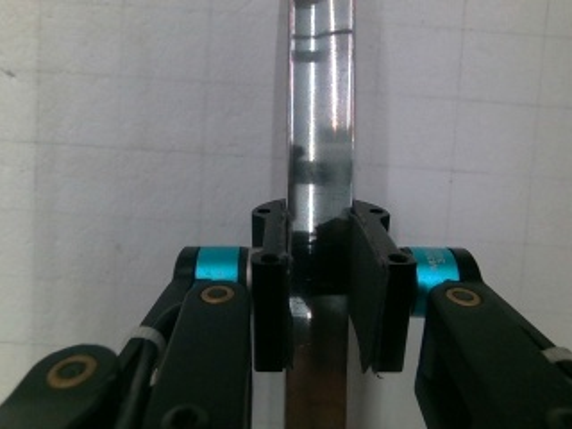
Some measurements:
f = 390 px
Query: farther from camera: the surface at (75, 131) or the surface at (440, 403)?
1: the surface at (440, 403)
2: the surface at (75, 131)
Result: 2
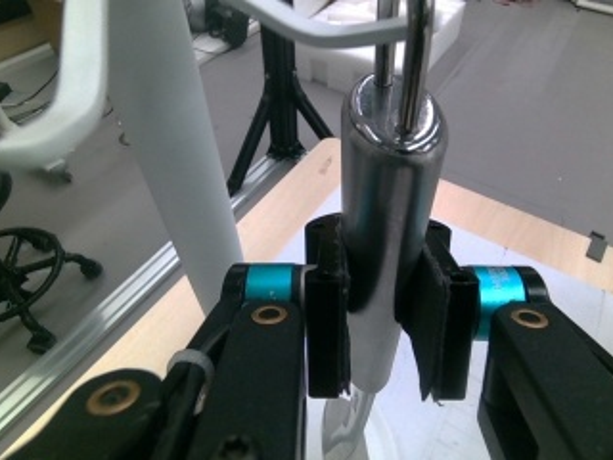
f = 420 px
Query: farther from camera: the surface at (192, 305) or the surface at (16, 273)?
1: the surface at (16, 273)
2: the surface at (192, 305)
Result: 1
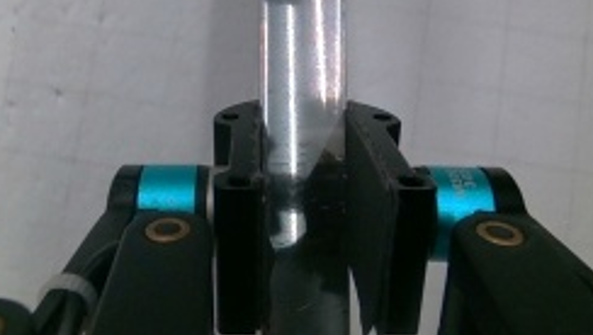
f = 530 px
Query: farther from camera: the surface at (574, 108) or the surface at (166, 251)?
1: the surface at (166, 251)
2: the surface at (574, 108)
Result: 2
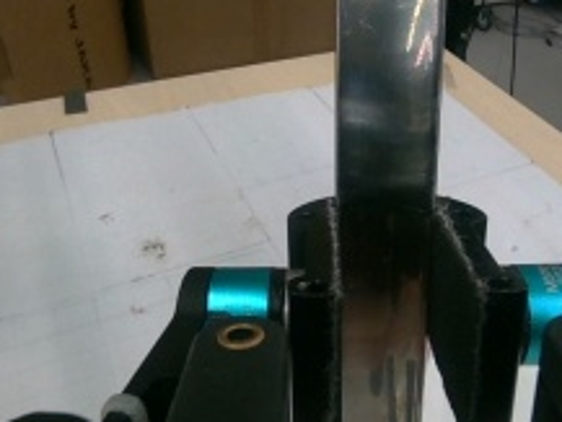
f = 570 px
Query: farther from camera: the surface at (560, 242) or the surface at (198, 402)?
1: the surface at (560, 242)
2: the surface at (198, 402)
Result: 1
